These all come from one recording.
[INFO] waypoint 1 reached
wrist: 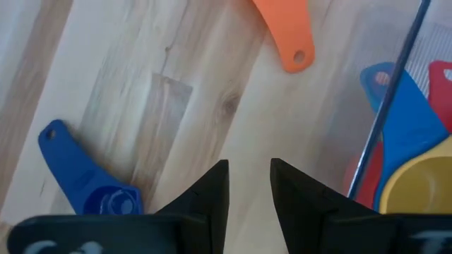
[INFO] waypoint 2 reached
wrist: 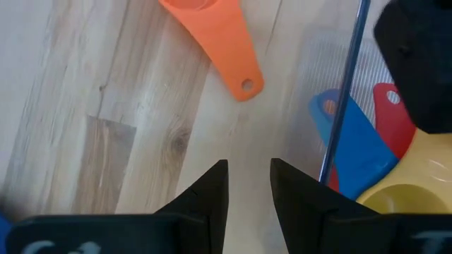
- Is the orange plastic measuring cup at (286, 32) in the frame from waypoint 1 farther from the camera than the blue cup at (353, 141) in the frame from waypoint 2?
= Yes
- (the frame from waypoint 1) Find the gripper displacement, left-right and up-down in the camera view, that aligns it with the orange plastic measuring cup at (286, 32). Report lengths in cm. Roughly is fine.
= 4 to the right, 7 up
